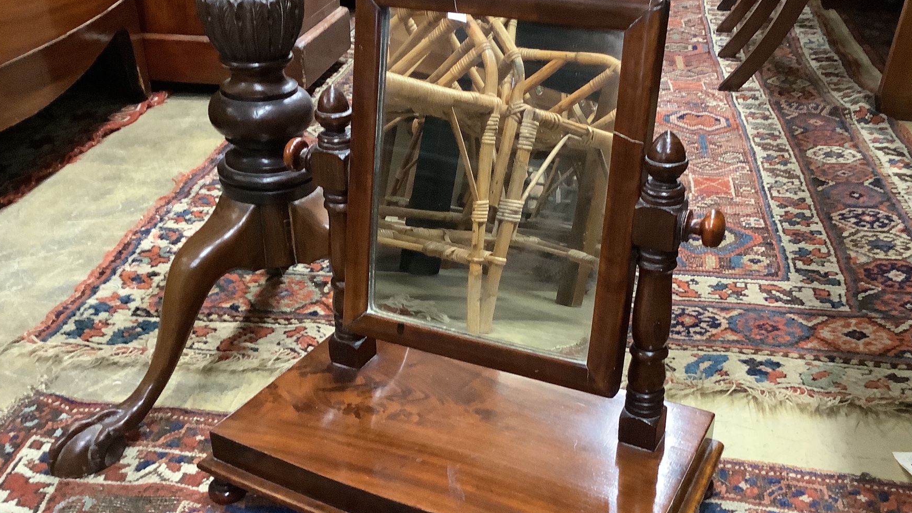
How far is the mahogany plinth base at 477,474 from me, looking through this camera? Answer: ~123.9 centimeters
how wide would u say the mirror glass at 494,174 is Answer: ~21.3 centimeters
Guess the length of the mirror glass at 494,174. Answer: ~29.8 centimeters
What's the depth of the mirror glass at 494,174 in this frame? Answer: ~123.0 centimeters
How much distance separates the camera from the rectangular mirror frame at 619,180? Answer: ~115.0 centimeters
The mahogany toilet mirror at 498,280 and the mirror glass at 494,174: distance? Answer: ~10.0 centimeters
